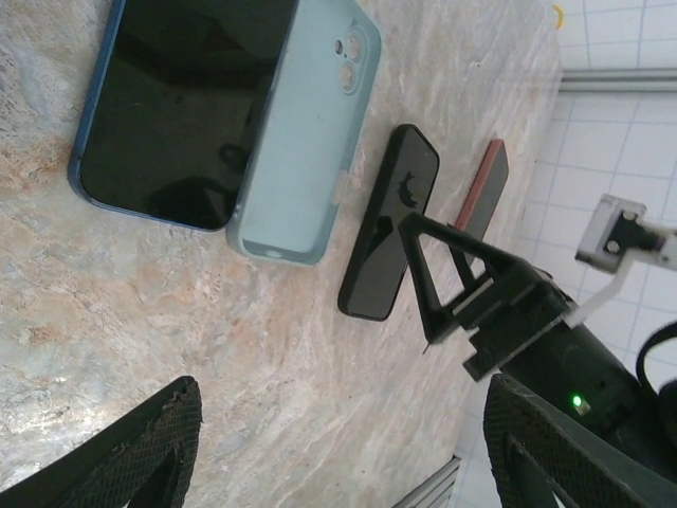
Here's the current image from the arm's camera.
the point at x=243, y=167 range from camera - 19.4 centimeters
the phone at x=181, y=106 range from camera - 16.2 centimeters
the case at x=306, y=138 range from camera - 23.4 centimeters
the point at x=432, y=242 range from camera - 41.8 centimeters
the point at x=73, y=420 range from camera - 16.4 centimeters
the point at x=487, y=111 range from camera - 45.6 centimeters
